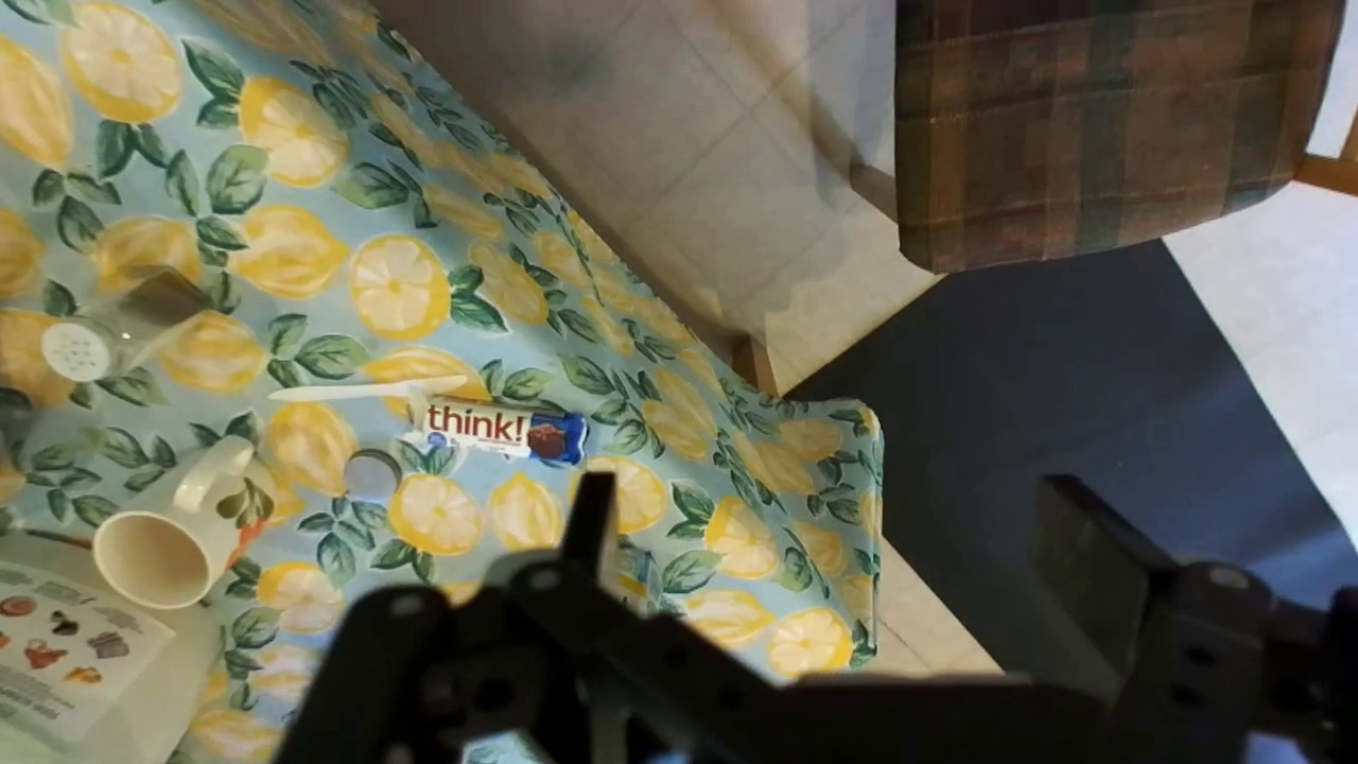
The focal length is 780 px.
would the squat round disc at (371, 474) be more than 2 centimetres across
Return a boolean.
True

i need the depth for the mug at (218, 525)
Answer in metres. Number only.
0.549

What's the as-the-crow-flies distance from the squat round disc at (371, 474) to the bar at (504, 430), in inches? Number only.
5.1

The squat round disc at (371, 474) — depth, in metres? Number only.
0.631

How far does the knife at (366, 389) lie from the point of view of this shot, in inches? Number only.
23.7

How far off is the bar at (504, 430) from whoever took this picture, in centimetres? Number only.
59.2

